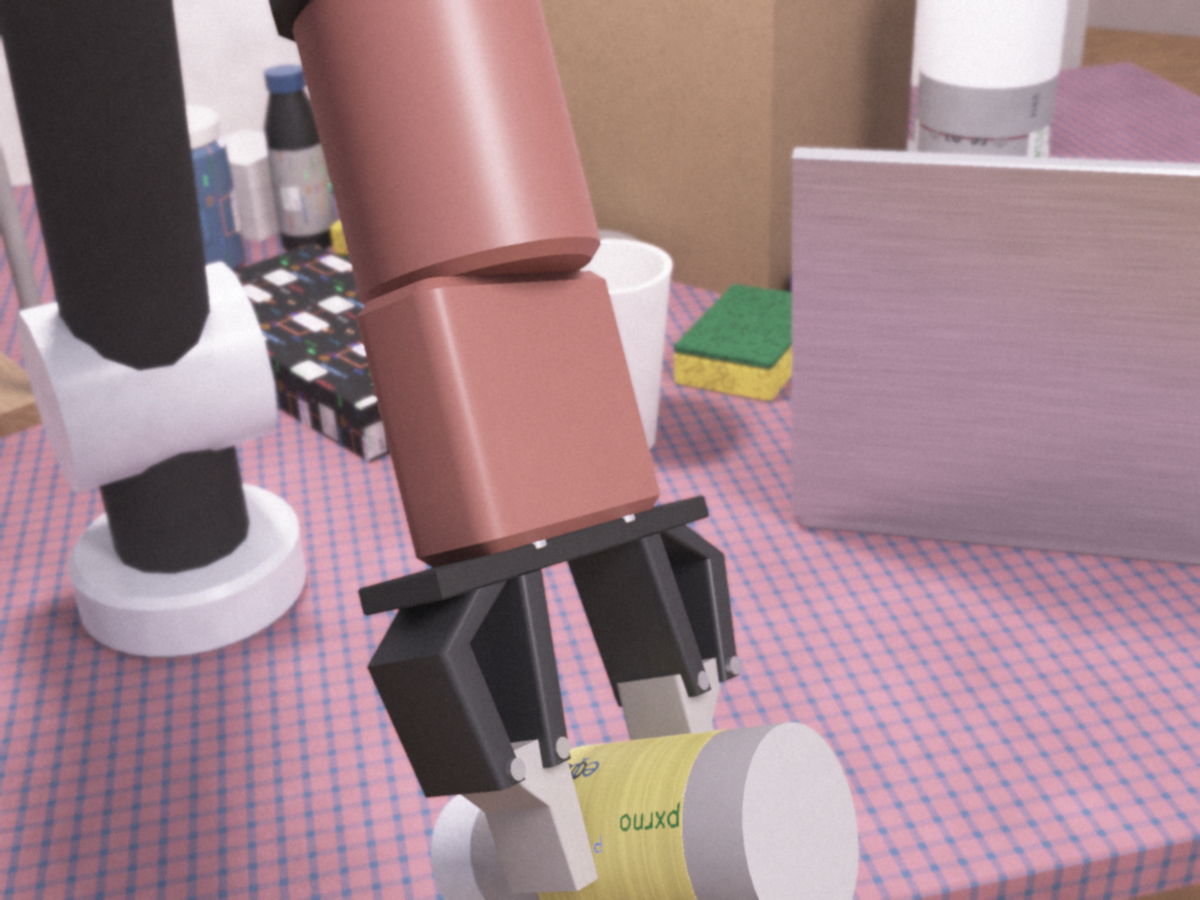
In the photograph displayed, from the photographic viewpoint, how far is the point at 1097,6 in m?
4.181

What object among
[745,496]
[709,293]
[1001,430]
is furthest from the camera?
[709,293]

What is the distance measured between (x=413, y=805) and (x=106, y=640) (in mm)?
194

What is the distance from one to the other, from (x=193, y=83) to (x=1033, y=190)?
3.407 feet

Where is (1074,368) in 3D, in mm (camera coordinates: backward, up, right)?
(-674, 37, 218)

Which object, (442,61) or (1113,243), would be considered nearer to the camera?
(442,61)

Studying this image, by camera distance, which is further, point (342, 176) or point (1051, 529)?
point (1051, 529)

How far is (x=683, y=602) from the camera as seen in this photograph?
1.218 ft

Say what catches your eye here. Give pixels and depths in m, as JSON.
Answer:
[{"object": "bottle", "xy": [296, 161], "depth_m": 1.098}]

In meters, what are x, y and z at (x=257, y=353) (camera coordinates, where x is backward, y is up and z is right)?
(-0.666, 0.044, -0.156)

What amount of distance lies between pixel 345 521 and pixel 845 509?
0.270 metres

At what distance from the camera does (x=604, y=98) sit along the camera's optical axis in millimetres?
1028

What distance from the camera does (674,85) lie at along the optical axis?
98.6 centimetres

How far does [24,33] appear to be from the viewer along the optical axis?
1.784 feet

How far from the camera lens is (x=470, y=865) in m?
0.346

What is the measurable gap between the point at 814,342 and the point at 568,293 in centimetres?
37.2

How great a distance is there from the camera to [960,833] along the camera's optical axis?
0.585 m

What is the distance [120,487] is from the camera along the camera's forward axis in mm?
682
